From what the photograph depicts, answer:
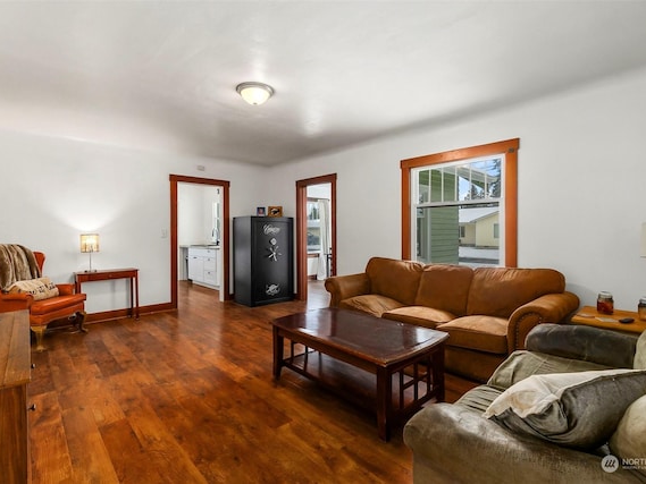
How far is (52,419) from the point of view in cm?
214

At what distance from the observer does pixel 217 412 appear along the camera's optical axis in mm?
2241

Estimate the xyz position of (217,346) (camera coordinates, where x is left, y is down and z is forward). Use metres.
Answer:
(1.10, 1.09, 3.54)

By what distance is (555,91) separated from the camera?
292 centimetres

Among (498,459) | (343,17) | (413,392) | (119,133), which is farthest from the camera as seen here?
(119,133)

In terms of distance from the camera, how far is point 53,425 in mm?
2077

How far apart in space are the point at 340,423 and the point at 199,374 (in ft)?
4.43

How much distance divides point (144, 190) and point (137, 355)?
8.47 feet

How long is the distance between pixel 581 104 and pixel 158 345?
4.62 m

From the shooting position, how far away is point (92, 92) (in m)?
2.86

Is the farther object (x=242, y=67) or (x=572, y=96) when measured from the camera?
(x=572, y=96)

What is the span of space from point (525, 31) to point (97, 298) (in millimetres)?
5344

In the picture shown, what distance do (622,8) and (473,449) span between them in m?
2.40

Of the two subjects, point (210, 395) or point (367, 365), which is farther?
point (210, 395)

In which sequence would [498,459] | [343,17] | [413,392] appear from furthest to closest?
[413,392], [343,17], [498,459]

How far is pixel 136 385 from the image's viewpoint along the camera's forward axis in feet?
8.60

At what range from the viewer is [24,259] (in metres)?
3.68

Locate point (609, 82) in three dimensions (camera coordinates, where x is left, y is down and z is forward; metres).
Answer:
(-2.30, -1.29, 2.73)

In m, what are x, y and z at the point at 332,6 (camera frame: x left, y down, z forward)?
(-0.05, -1.26, 1.81)

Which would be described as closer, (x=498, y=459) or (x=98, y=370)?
(x=498, y=459)

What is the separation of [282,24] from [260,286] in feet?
13.5

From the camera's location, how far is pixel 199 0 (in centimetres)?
176

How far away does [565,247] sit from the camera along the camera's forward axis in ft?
9.98
